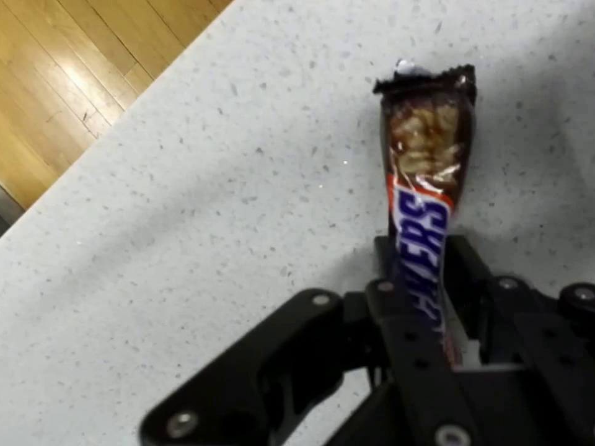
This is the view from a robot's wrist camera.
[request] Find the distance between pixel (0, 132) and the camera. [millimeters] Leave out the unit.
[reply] 1299
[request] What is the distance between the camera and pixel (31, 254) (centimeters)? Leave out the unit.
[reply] 23.9
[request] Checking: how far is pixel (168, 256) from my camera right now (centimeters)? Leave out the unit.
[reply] 21.8
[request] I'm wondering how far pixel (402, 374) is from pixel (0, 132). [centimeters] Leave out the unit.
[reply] 148.9
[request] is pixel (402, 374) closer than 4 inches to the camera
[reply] yes
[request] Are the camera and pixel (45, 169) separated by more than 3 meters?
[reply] no
